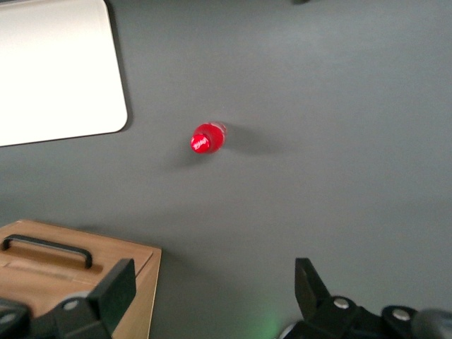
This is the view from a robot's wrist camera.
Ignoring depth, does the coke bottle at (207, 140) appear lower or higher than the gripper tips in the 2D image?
The coke bottle at (207, 140) is higher in the 2D image.

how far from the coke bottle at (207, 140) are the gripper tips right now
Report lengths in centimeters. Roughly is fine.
Around 24 cm, I'd say.

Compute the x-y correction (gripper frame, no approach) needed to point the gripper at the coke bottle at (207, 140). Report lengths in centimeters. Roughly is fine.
Shift 2 cm left and 7 cm up.

